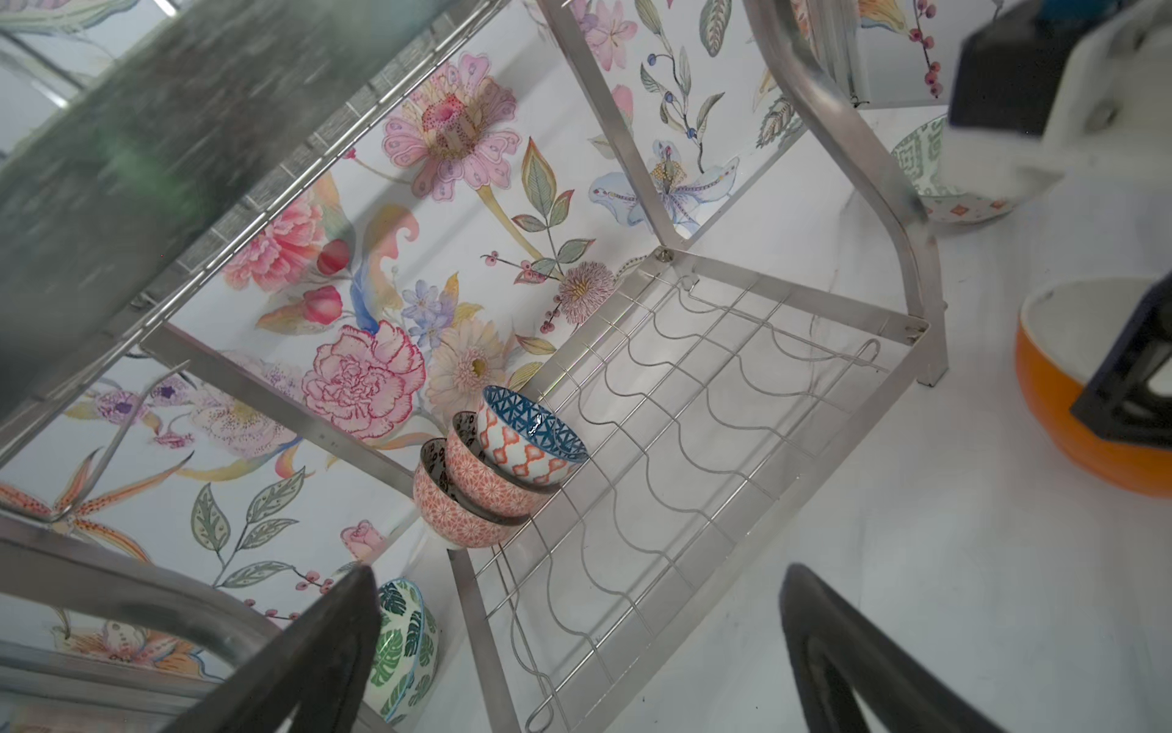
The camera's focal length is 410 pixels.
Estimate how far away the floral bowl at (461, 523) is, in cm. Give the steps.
Real span ≈ 9.2 cm
Edge pixels: (418, 464), (500, 542)
Apparent span = sqrt((500 - 418)^2 + (542 - 464)^2) = 113 px
Depth = focal length * real span / apparent span = 410 * 9.2 / 113 = 33.4 cm
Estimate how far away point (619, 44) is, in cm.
49.2
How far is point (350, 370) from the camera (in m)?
0.496
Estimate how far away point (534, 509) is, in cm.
36.3
